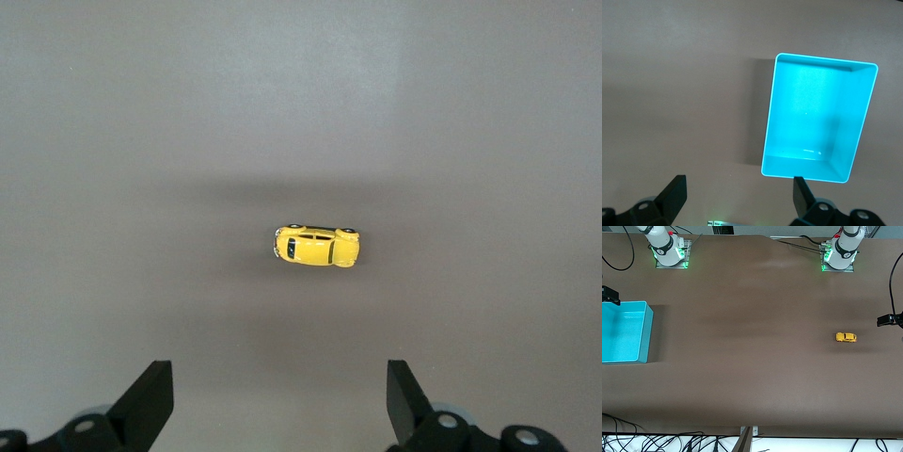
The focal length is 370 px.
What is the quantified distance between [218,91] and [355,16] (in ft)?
0.58

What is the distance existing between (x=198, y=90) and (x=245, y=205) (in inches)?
5.80

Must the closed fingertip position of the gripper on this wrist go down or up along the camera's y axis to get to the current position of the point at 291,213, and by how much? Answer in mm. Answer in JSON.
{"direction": "up", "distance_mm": 83}

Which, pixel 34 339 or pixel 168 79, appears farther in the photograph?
pixel 34 339

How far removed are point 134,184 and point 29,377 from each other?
0.35 meters

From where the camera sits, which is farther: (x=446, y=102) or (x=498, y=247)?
(x=498, y=247)

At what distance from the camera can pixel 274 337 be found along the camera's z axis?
521mm

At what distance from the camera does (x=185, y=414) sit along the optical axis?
55.7cm

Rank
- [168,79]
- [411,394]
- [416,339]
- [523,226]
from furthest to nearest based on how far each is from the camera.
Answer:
[416,339] > [523,226] > [168,79] > [411,394]

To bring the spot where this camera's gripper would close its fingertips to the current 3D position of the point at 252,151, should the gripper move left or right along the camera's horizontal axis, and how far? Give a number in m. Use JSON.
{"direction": "left", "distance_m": 0.053}

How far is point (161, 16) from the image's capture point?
409 mm

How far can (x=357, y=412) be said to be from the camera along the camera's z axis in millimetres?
555

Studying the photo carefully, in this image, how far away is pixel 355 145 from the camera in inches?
17.62

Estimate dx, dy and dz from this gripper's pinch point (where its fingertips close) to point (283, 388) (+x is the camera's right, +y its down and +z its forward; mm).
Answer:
(-20, 175, 380)

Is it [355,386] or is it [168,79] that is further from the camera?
[355,386]

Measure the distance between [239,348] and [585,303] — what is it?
489mm

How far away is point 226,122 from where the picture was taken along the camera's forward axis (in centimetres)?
44.1

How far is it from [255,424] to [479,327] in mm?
366

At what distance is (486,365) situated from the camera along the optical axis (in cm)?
53.0

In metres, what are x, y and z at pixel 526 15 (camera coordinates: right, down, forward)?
(0.249, -0.241, 0.406)

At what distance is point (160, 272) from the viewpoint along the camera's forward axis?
0.49 m

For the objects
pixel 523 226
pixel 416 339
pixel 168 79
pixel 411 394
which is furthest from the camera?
pixel 416 339

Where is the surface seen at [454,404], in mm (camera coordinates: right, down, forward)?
(228, 264, 547)

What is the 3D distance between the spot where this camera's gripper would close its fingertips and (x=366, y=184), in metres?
0.33

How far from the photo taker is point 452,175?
456mm

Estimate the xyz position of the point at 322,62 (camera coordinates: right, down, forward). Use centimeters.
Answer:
(2.1, -19.4, 42.2)

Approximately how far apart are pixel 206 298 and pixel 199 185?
15.8 cm
